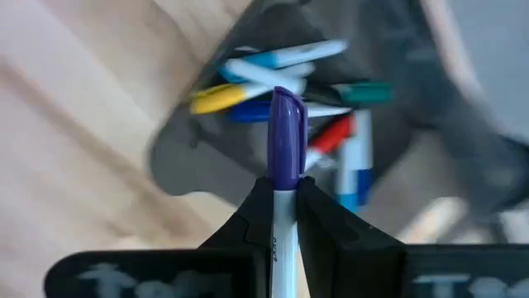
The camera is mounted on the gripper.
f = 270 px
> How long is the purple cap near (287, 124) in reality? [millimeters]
36 mm or so.
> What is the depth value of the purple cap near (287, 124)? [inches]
I'd say 3.8 in.
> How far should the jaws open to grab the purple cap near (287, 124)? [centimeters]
1.4 cm or so.
